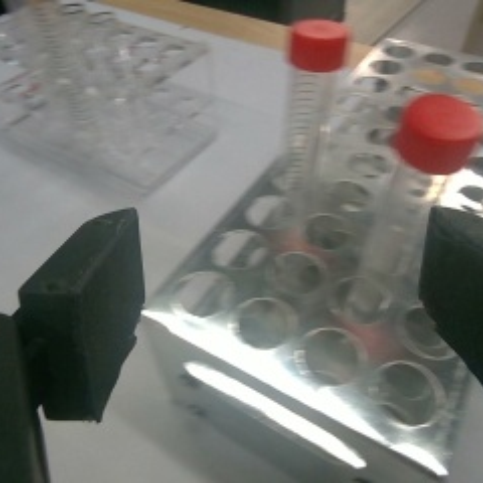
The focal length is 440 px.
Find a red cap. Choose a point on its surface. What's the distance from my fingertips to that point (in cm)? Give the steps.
Where the fingertips would meet: pixel (285, 266), depth ≈ 11.2 cm
Red cap: pixel (318, 35), depth ≈ 14.3 cm
Forward = object depth - fingertip depth = 14.3 - 11.2 = 3.1 cm
Right of the fingertips ≈ 1.3 cm
Down from the fingertips ≈ -7.4 cm
Straight-line distance = √(forward² + right² + down²) = √(3.1² + 1.3² + (-7.4)²) = 8.1 cm
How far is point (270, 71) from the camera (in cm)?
40.8
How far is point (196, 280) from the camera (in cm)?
15.5
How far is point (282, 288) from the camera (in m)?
0.151
